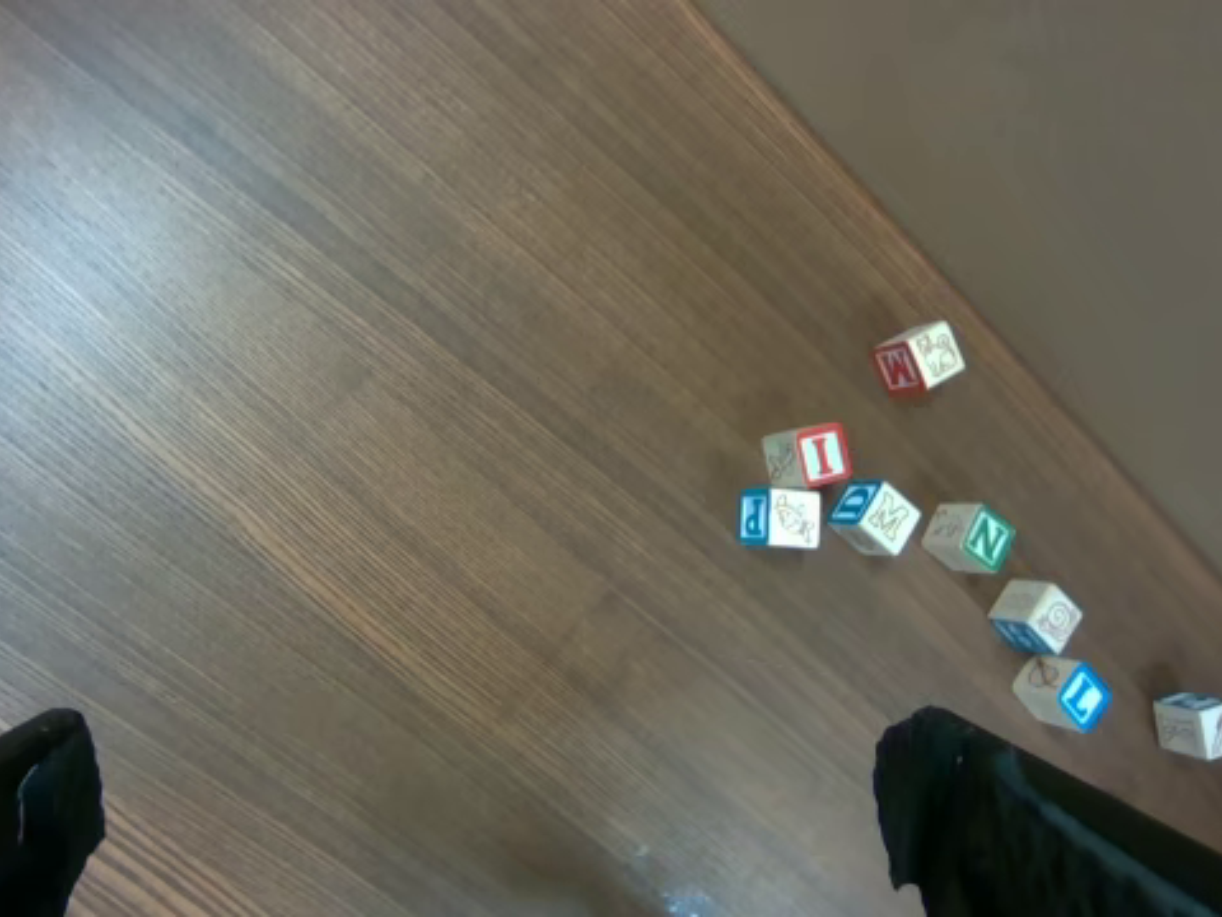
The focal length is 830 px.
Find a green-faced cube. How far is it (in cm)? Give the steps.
Position in the image: (968, 538)
Opposite edges: (954, 568), (984, 509)
Size in pixels = sqrt((984 - 954)**2 + (568 - 509)**2) = 66 px
True size ~ 3.9 cm
Distance from the camera = focal length * true size / size in pixels = 830 * 3.9 / 66 = 49.0 cm
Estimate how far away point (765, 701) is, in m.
0.452
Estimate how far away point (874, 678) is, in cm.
47.2
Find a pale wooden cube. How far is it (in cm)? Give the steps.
Position in the image: (1200, 724)
Opposite edges: (1197, 694), (1197, 757)
Size in pixels = 757 - 694 = 63 px
True size ~ 3.8 cm
Distance from the camera = focal length * true size / size in pixels = 830 * 3.8 / 63 = 50.1 cm
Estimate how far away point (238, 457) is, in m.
0.388
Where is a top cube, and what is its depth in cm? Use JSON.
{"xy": [917, 357], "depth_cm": 45.9}
